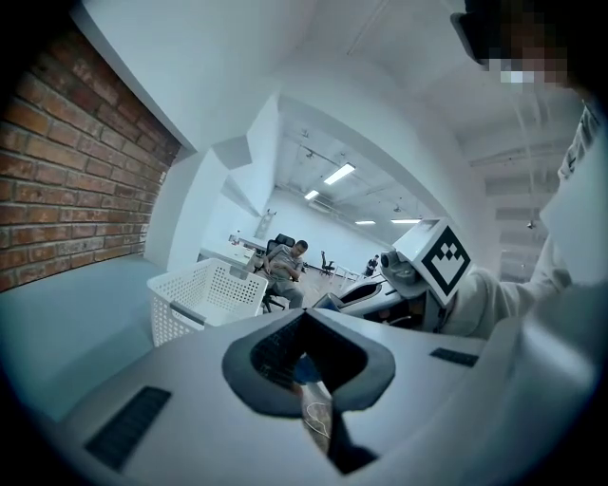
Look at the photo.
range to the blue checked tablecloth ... can't see any blue checked tablecloth
